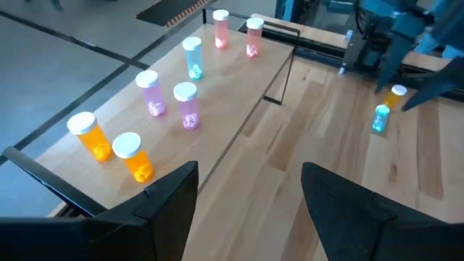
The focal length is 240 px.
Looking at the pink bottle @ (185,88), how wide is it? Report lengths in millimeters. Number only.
22

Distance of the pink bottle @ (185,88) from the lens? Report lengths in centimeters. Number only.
27.5

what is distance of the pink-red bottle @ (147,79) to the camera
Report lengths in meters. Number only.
0.285

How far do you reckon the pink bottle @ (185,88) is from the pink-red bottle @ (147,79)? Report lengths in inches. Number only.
2.0

